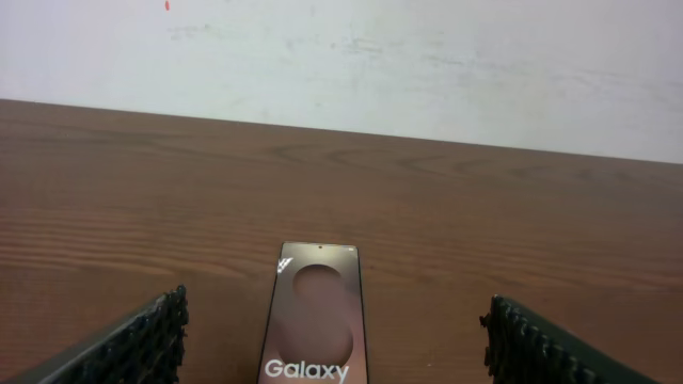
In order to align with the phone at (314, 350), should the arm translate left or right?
I'd say left.
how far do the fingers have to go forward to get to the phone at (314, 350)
About 10.4 centimeters.
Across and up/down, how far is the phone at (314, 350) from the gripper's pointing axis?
It's 2.1 centimeters to the left and 14.1 centimeters down in the gripper's frame.
